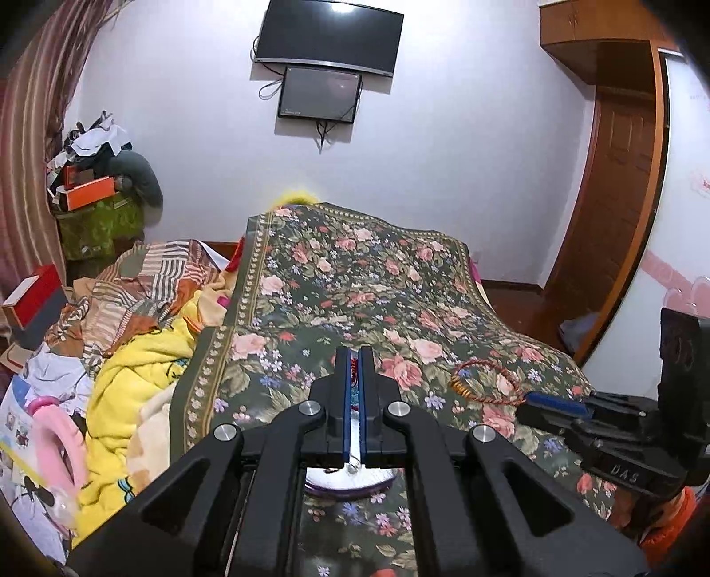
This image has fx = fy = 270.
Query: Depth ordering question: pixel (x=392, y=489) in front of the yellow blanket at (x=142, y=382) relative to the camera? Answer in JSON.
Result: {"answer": true}
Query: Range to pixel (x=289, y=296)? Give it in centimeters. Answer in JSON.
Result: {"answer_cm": 57.2}
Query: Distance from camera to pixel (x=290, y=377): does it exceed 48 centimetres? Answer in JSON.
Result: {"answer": false}
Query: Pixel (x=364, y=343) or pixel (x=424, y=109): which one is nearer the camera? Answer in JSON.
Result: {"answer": "pixel (x=364, y=343)"}
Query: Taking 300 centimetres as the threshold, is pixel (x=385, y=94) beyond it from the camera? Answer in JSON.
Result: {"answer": false}
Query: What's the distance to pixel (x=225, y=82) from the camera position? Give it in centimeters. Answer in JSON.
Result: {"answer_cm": 102.9}
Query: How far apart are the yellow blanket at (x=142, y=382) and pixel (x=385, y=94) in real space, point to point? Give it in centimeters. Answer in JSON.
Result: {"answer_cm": 158.1}
